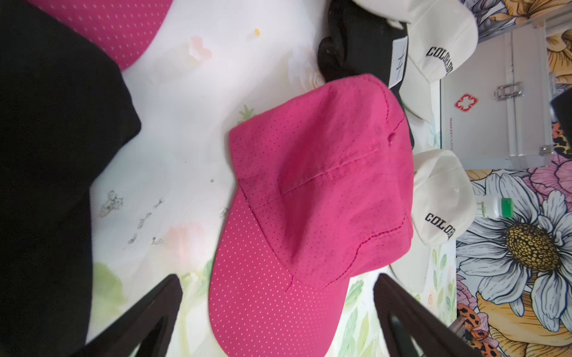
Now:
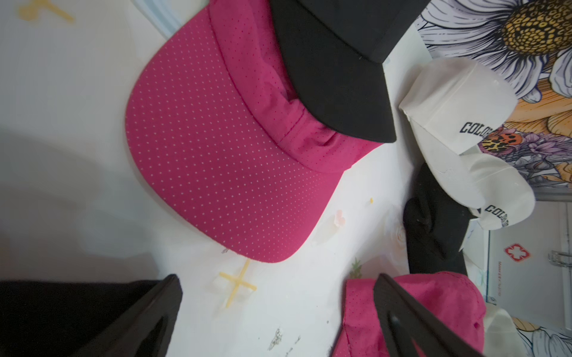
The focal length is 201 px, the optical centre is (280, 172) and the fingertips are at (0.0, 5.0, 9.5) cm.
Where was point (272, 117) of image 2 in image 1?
out of view
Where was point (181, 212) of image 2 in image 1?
out of view
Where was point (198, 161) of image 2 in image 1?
out of view
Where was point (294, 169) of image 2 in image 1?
out of view
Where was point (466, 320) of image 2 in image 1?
[365, 114]
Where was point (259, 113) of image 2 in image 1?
out of view
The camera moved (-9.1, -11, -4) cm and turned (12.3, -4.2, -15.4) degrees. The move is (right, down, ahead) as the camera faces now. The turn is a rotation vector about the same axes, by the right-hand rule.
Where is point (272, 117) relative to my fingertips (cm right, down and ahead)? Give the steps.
In image 1: out of view, so can't triangulate
Depth ~ 13.7 cm
Right of the camera ~ -0.5 cm
Down from the camera ~ -3.6 cm
From the fingertips = (right, down, depth) - fingertips = (-0.5, -3.6, 13.7) - (0.0, 5.0, 9.5) = (-0.5, -8.6, 4.2) cm
Between the fingers? no
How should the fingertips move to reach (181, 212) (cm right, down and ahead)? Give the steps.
In image 1: out of view, so can't triangulate
Depth ~ 11.8 cm
Right of the camera = (x - centre x) * depth / focal length = (181 - 280) * 11.8 / 201 = -5.8 cm
Down from the camera = (y - centre y) * depth / focal length = (212 - 172) * 11.8 / 201 = 2.3 cm
From the fingertips = (right, down, depth) - fingertips = (-5.8, 2.3, 11.8) - (0.0, 5.0, 9.5) = (-5.8, -2.7, 2.3) cm
Between the fingers? no
